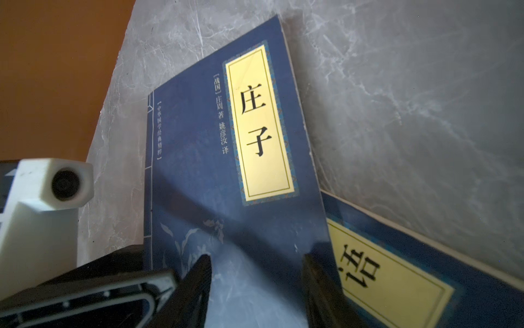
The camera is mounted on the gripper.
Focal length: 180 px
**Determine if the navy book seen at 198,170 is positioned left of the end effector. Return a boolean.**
True

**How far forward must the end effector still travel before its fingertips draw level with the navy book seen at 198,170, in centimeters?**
Estimated 6.2 cm.

